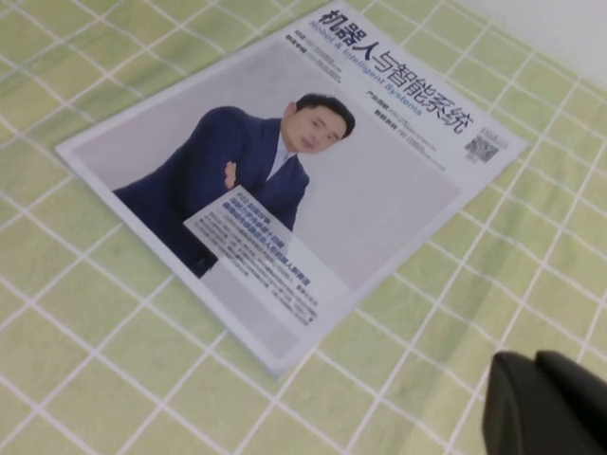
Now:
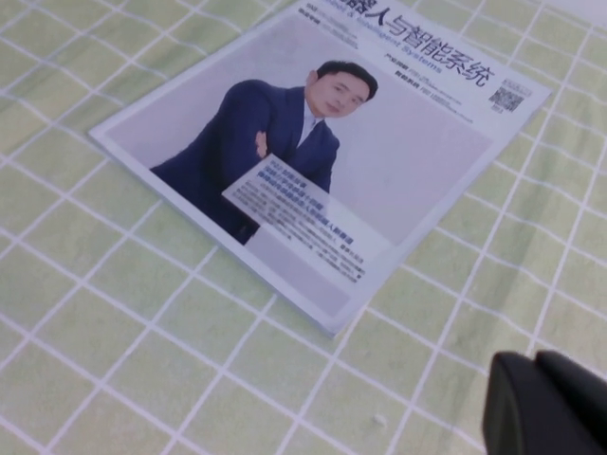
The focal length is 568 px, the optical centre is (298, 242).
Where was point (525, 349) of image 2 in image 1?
[466, 406]
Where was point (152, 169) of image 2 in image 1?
[115, 191]
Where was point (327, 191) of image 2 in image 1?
[290, 229]
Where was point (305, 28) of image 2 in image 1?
[290, 57]
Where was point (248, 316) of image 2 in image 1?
[194, 350]
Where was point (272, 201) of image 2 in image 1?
[234, 235]
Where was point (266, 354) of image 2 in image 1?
[207, 392]
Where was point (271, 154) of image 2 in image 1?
[239, 186]
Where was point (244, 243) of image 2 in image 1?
[200, 275]
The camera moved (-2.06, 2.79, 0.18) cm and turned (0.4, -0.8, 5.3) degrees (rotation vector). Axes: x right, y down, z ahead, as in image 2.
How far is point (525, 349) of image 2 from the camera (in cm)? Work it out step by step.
In image 1: (466, 406)
Lens distortion: small
With the camera's turn undone = (466, 406) rotated by (-0.4, 0.8, -5.3) degrees = (490, 394)
Parallax in y = 394 - 349 = 45 px
Pixels from centre = 394 - 242 = 152 px
Depth = (focal length · move down - pixels from centre · move ahead) / parallax = (568 · 2.79 - 152 · 0.18) / 45 = (1584.72 - 27.36) / 45 = 1557.36 / 45 = 34.6 cm
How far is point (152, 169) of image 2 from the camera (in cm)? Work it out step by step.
In image 1: (115, 191)
Lens distortion: small
With the camera's turn undone = (115, 191) rotated by (-0.4, 0.8, -5.3) degrees = (120, 212)
Parallax in y = 212 - 169 = 43 px
Pixels from centre = 212 - 242 = -30 px
Depth = (focal length · move down - pixels from centre · move ahead) / parallax = (568 · 2.79 - (-30) · 0.18) / 43 = (1584.72 - (-5.4)) / 43 = 1590.12 / 43 = 37.0 cm
